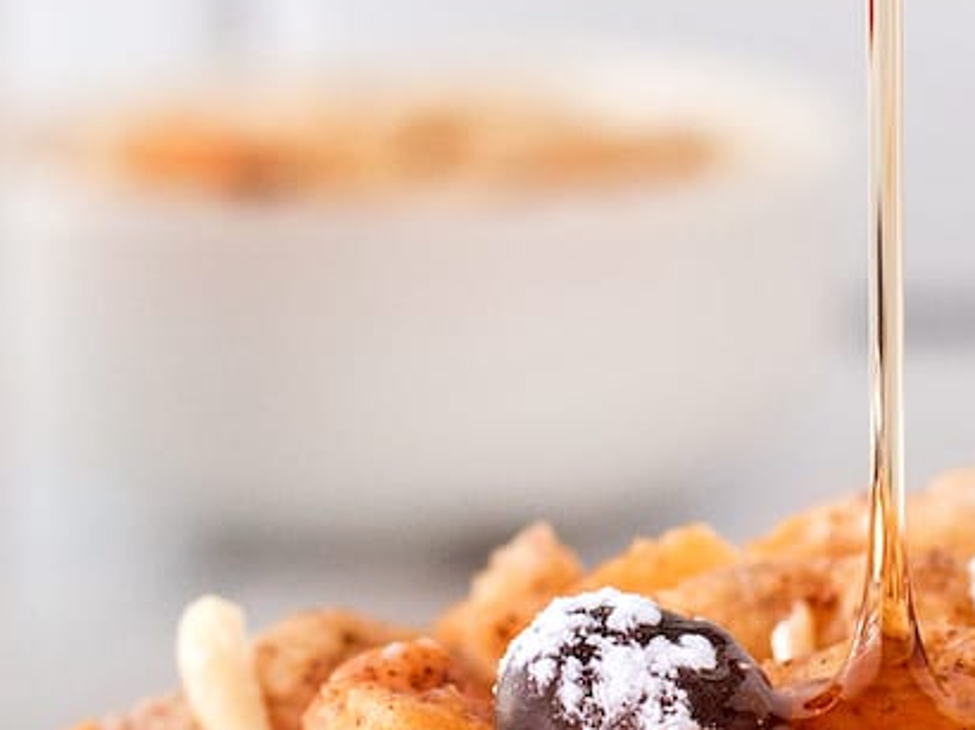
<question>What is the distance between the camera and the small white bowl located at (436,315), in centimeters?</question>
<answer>approx. 82cm</answer>
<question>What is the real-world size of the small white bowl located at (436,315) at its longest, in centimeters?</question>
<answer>approx. 9cm</answer>
